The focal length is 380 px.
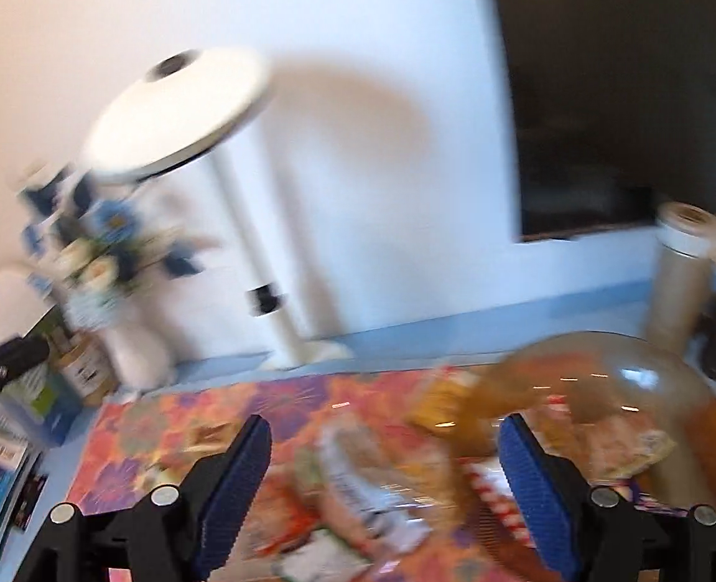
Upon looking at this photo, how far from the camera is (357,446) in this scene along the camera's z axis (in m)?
0.33

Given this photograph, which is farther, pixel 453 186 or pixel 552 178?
pixel 453 186

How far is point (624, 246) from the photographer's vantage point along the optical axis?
1.568ft

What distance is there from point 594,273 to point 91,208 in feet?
2.45

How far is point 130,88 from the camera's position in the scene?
0.886 feet

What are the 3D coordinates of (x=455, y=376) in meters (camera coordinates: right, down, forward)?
(0.109, 0.095, 0.414)

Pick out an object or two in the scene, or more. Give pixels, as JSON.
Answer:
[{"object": "amber glass bowl", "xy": [617, 373]}]

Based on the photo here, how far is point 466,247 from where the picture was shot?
1.641 feet

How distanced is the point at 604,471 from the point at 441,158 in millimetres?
380

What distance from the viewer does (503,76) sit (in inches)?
11.55

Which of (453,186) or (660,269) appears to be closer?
(660,269)

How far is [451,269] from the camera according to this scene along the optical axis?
521 mm

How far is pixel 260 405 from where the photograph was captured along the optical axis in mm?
465

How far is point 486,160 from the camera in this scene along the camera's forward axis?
1.421 ft

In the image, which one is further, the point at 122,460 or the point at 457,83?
the point at 122,460

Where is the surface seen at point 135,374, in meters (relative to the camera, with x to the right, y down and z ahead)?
(-0.360, 0.125, 0.533)

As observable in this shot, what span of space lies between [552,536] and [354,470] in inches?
10.50

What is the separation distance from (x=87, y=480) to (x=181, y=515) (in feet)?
1.88
